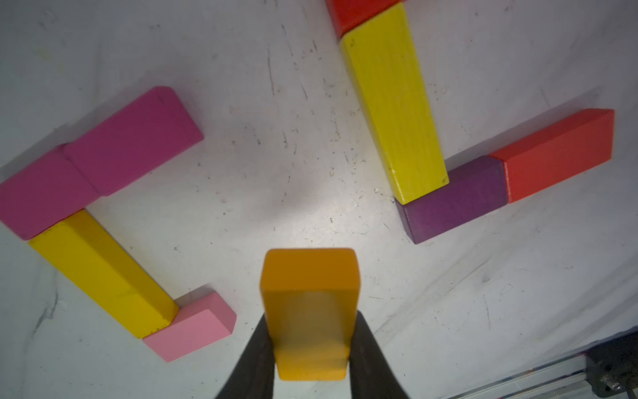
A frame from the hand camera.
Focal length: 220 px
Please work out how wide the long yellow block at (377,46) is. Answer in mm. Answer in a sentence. I'd say 30 millimetres.
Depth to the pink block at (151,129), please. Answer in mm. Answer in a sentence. I'd say 108 millimetres.
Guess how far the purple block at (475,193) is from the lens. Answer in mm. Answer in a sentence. Its depth is about 129 millimetres.
